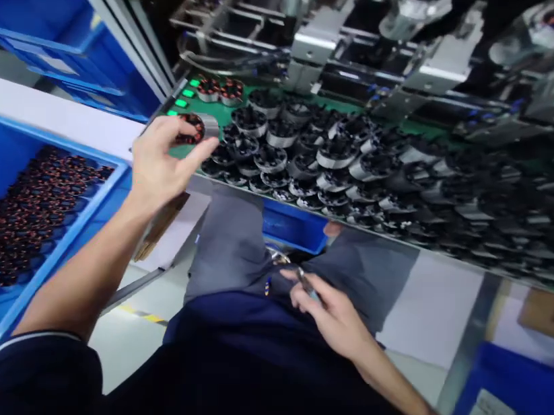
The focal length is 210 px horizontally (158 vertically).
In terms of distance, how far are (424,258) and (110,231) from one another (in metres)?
0.952

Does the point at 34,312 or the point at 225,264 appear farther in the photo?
the point at 225,264

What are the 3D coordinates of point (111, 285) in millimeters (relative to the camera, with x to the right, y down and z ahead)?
(-230, 147, 265)

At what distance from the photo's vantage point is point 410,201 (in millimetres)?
349

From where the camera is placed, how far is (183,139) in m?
0.249

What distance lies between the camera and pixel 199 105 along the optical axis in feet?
1.379

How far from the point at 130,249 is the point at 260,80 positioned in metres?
0.524

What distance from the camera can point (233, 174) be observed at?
1.248 ft

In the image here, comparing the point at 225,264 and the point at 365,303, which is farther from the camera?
the point at 365,303

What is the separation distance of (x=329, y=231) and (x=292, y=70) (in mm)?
852

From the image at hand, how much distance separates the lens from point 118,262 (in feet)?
0.840

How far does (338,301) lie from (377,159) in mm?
269

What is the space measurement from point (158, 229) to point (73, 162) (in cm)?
40.5

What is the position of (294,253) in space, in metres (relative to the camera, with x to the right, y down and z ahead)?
(0.080, 0.326, 1.182)

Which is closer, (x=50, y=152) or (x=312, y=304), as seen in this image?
(x=312, y=304)

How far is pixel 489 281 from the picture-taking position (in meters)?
0.637

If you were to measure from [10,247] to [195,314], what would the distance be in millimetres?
502

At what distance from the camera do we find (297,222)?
1.215 metres

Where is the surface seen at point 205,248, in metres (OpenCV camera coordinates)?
(-0.154, 0.118, 0.440)

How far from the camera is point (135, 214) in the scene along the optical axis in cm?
24.2

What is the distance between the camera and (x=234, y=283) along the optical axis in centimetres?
44.2
